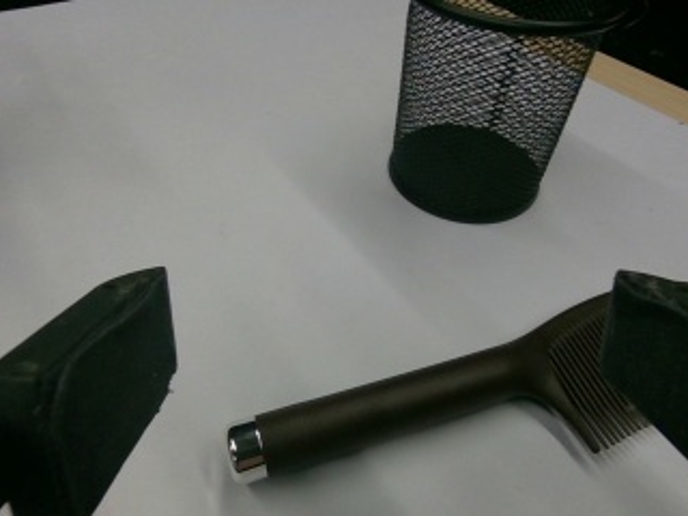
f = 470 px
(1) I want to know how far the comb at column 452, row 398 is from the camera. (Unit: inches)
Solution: 6.1 in
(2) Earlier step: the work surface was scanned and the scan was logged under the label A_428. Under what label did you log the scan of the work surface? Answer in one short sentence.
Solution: The scan was logged under the label A_428.
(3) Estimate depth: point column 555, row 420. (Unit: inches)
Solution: 6.5 in
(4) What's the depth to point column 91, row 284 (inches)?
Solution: 8.0 in
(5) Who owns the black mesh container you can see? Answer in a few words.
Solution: Can't tell from the photo.
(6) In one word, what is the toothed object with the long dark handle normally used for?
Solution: Grooming
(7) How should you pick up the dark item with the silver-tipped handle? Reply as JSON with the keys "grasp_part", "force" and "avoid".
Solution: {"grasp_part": "middle of the handle", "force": "gentle but firm", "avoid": "pressing on the thin teeth"}
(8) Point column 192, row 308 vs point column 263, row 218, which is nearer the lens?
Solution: Point column 192, row 308
